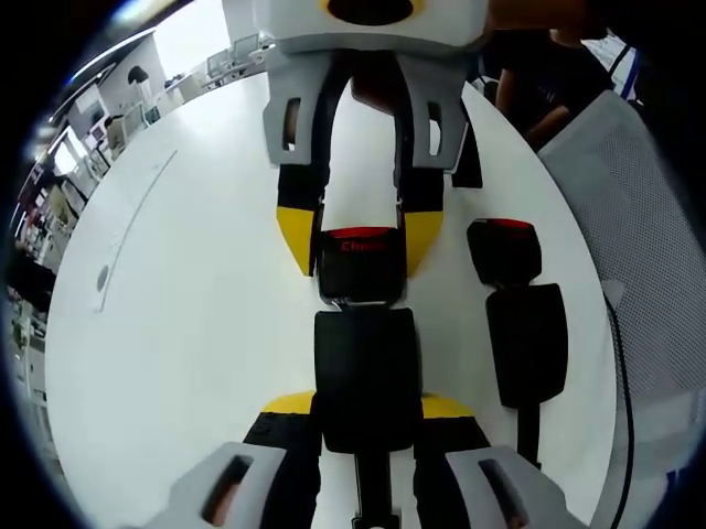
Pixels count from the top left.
From the lens, pixel (491, 355) is about 135 mm away.
The estimated distance from pixel (491, 355) to pixel (284, 358) is 135 mm.
Pixel (210, 430) appears at a camera distance of 112 mm.
The actual distance between pixel (544, 239) and pixel (210, 430) is close to 319 mm.
Of the pair pixel (284, 358) and pixel (544, 239), the one farther out is pixel (544, 239).
